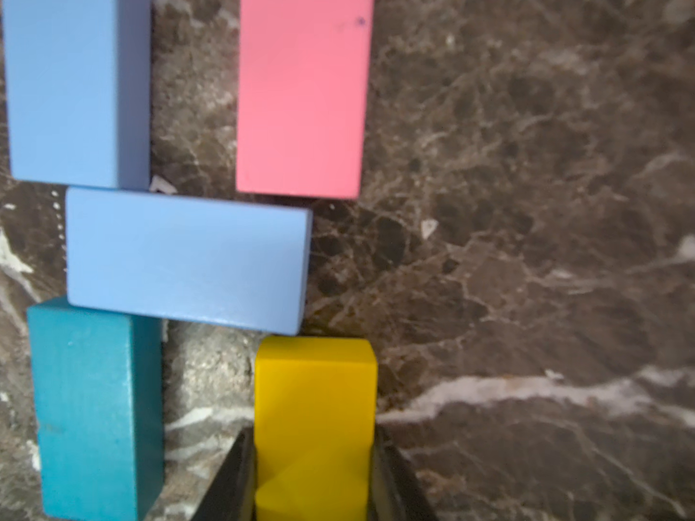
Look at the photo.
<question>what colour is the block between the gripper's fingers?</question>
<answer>It's yellow.</answer>
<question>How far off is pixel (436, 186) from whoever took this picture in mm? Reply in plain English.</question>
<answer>From the look of it, pixel (436, 186) is 90 millimeters from the camera.</answer>
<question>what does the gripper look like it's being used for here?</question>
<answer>It seems to be picking up or placing a block among several others.</answer>
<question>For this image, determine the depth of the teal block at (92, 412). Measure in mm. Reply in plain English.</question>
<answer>The distance from the camera to the teal block at (92, 412) is 81 millimeters.</answer>
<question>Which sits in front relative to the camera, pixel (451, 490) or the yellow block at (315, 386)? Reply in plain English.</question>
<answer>Of pixel (451, 490) and the yellow block at (315, 386), the lower depth value goes to the yellow block at (315, 386).</answer>
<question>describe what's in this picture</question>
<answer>A wrist or gripper camera view of dark fingers around a yellow block, with two light blue blocks, a teal one and a pink one on a brown marbled surface with white veins.</answer>
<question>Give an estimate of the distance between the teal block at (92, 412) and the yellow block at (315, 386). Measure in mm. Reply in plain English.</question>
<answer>The 3D distance between the teal block at (92, 412) and the yellow block at (315, 386) comes to 63 millimeters.</answer>
